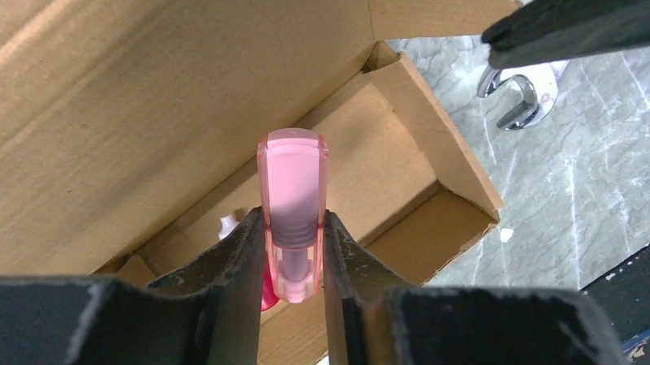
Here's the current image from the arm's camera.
What distance separates the pink pen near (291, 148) from the camera? -> about 12.1 cm
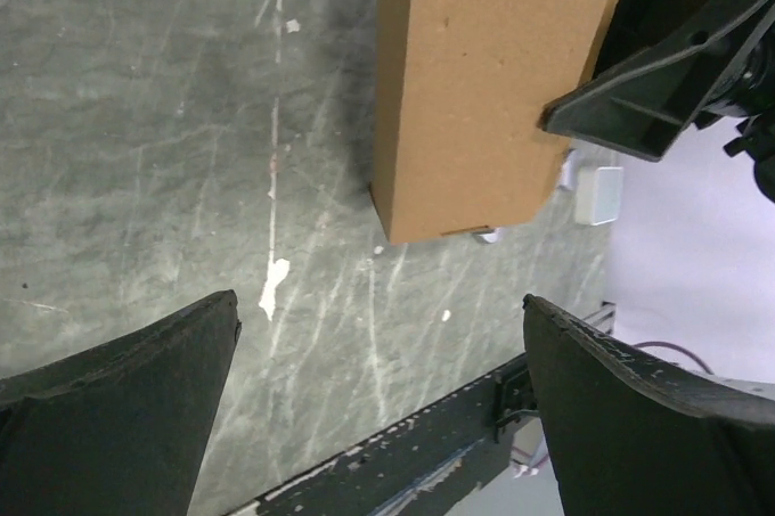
What distance separates the box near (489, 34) from the camera? -> about 20.2 cm
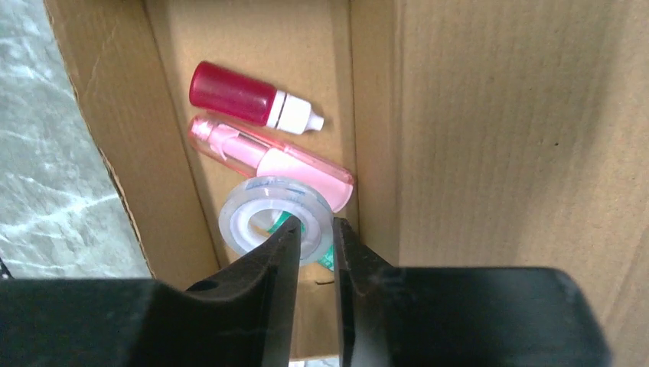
What distance separates the box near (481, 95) from the camera? -> about 10.2 cm
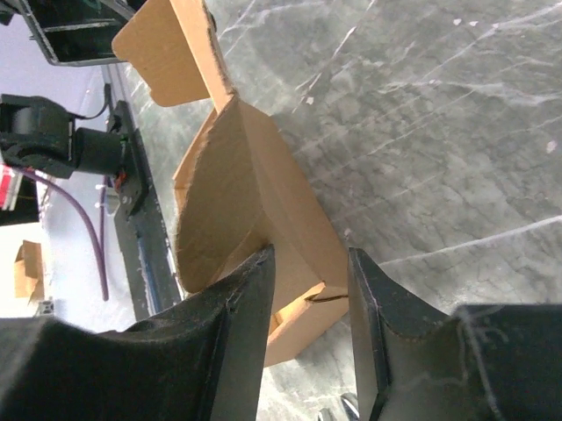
What distance separates the box near (248, 205) from the camera? -> about 13.1 cm
